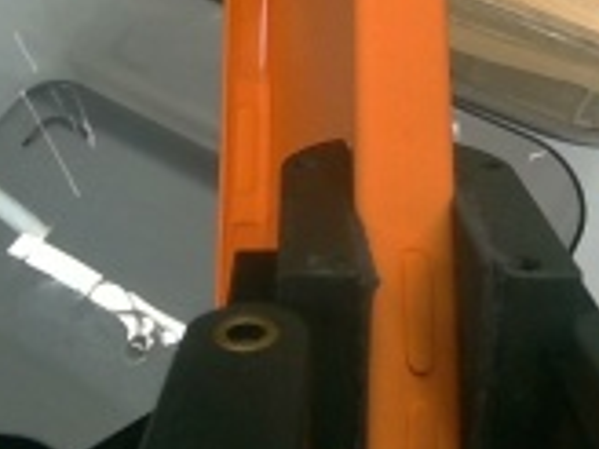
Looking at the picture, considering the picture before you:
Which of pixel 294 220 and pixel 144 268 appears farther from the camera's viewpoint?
pixel 144 268

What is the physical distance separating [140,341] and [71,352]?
2.5 cm

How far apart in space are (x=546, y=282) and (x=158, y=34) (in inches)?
11.91

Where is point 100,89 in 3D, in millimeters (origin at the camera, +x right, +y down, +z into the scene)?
(-85, -58, 338)

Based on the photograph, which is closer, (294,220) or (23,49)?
(294,220)

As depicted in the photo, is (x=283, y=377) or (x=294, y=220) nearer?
(x=283, y=377)

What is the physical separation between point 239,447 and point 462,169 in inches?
2.04

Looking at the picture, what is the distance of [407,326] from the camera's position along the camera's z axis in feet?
0.287

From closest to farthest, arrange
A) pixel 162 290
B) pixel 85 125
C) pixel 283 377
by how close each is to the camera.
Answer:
1. pixel 283 377
2. pixel 162 290
3. pixel 85 125

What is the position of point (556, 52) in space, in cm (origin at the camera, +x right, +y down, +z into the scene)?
(11.0, -7.4, 33.2)

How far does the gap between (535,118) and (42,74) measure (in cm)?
22.0

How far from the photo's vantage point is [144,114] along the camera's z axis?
33.1 centimetres

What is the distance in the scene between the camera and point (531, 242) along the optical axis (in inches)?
3.20

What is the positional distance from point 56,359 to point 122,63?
132mm

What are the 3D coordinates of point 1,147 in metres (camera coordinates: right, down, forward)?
(-0.122, -0.032, 0.327)

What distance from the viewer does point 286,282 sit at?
0.079 m

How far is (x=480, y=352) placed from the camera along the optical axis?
7.9 centimetres

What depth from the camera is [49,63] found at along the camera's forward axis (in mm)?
346

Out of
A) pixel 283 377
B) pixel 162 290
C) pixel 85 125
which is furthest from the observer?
pixel 85 125

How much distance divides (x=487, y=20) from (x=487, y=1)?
21mm

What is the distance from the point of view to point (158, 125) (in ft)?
1.078

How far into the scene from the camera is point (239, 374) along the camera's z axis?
68mm

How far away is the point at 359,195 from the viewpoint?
92 millimetres
